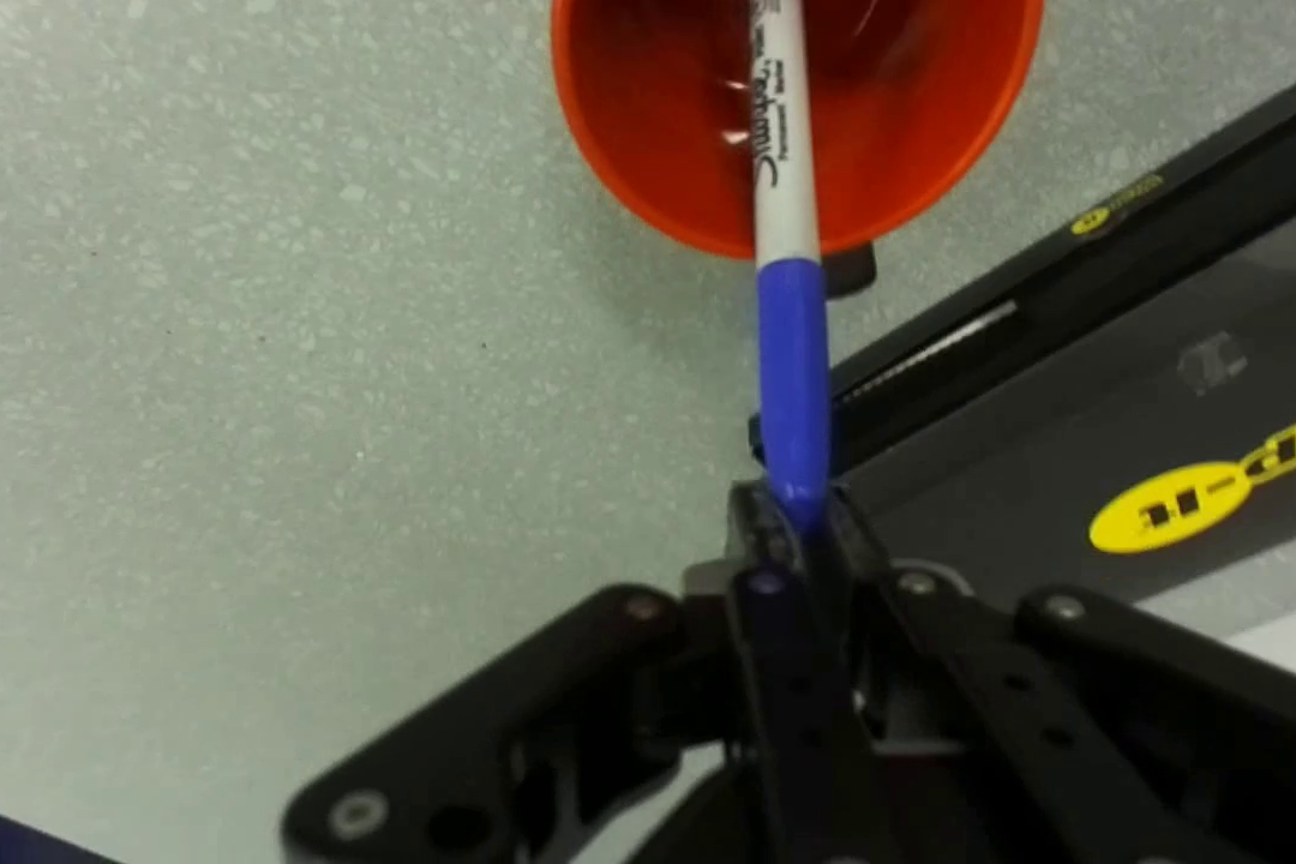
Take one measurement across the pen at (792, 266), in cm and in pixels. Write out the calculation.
Physical span ≈ 1.2 cm
Endpoints: (756, 268), (820, 266)
Span in the image = sqrt((820 - 756)^2 + (268 - 266)^2) = 64 px
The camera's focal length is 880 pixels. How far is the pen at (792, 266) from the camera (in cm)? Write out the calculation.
Distance = focal length * physical span / span in the image = 880 * 1.2 / 64 = 16.5 cm
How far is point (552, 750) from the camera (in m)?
0.100
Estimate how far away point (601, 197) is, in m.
0.278
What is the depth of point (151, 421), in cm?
34.7
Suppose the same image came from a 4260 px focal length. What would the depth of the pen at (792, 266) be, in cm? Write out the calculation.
Distance = focal length * physical span / span in the image = 4260 * 1.2 / 64 = 79.9 cm
